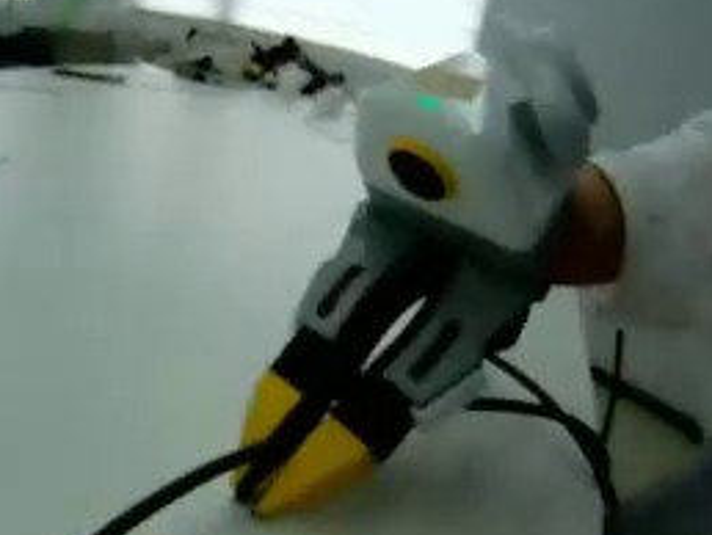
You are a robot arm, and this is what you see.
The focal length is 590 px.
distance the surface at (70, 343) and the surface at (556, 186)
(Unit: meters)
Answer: around 0.233 meters
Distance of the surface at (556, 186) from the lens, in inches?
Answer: around 7.8 inches
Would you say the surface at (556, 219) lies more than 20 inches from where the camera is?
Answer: no
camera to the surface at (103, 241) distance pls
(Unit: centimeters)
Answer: around 38.7 centimeters
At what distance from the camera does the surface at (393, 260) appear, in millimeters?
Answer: around 239 millimeters
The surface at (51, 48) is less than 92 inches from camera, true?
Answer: yes
